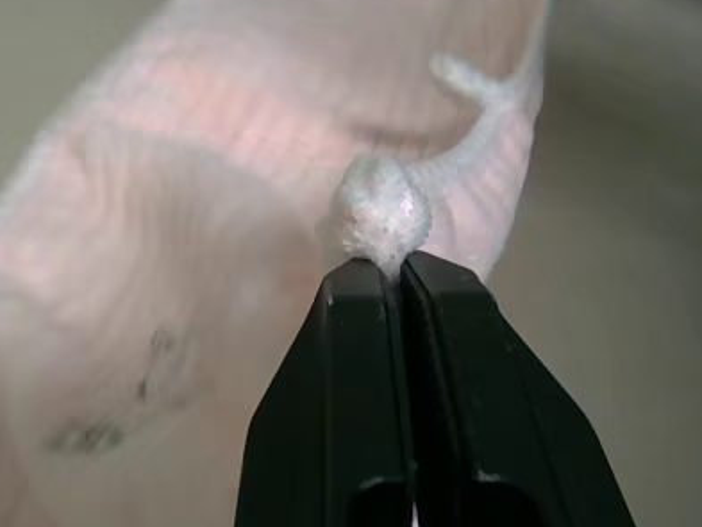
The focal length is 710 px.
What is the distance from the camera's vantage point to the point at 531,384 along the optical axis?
6.9 cm

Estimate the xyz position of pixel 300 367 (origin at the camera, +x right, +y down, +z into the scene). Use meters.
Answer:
(-0.005, 0.010, 0.071)

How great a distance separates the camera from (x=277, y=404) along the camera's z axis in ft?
0.23

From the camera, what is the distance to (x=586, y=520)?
0.06 metres

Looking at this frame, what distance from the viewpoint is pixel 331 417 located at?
0.211ft

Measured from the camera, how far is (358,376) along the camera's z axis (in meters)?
0.07

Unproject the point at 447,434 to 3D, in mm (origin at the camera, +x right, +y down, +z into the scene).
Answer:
(9, 15, 65)

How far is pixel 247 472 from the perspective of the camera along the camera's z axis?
2.49 inches

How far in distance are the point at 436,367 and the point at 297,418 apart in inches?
0.58

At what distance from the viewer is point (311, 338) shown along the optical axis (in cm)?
7.4

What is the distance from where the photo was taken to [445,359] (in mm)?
70

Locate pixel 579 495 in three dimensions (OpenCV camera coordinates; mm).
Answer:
(19, 20, 62)

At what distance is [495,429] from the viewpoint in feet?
0.21
